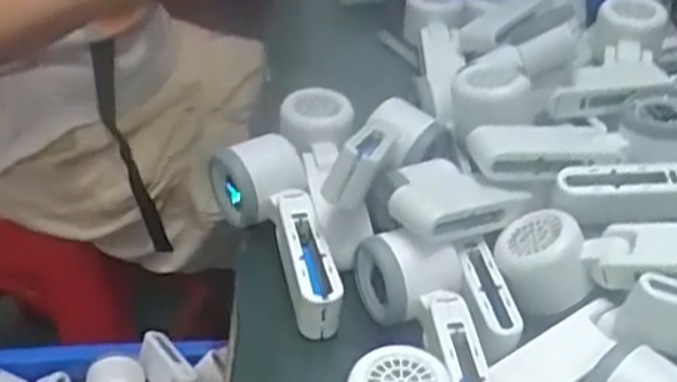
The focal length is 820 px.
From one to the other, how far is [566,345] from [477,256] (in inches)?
3.14

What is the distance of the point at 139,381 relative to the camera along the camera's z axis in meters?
0.864

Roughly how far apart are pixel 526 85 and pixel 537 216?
0.113 meters

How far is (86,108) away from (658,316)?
2.205 ft

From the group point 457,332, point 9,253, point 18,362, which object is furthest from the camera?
point 9,253

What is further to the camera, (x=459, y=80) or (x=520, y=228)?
(x=459, y=80)

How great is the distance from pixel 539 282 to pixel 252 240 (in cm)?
20.4

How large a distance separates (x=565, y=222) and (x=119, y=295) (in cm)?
77.2

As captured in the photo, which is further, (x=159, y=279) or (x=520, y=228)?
(x=159, y=279)

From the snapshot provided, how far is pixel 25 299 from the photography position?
114.5cm

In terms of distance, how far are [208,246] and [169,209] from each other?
83 millimetres

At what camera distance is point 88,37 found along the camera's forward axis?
925 mm

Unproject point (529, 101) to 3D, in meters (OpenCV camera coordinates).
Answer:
(0.143, -0.067, 0.610)

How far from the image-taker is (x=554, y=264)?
0.504 meters

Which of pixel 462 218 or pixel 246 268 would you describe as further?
pixel 246 268

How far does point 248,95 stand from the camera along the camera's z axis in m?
1.107

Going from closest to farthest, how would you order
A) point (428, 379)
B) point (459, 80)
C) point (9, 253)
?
point (428, 379)
point (459, 80)
point (9, 253)

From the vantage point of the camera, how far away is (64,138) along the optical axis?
0.908 m

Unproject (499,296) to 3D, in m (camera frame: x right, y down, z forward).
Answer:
(0.099, 0.065, 0.499)

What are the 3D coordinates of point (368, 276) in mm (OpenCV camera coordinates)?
(19, 55, 532)

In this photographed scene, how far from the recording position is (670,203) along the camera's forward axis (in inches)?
20.94

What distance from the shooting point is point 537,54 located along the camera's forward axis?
2.012 feet

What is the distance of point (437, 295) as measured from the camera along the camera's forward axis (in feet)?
1.632
